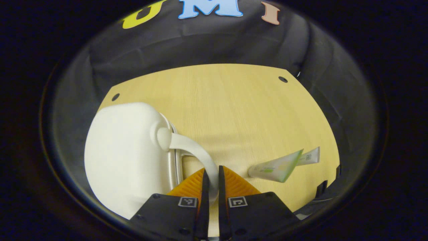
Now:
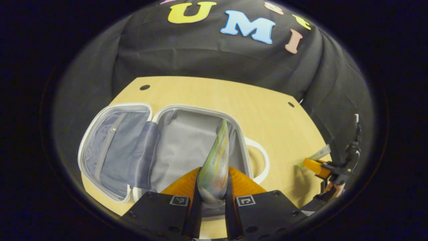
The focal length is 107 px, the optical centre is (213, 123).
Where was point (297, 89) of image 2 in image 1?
[290, 61]
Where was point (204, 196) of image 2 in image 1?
on the gripper
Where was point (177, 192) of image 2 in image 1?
on the gripper
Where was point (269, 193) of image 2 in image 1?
on the gripper
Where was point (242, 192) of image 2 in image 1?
on the gripper
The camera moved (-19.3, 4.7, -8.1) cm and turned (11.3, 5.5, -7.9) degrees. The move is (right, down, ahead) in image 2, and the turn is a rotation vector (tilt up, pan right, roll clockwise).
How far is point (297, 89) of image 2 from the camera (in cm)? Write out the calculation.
Match in image 1: (290, 61)
Lens distortion: too large to triangulate
Estimated depth ≈ 66.8 cm
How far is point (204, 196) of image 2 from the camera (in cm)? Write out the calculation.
Match in image 1: it moves with the camera, so can't triangulate
Estimated depth ≈ 7.5 cm
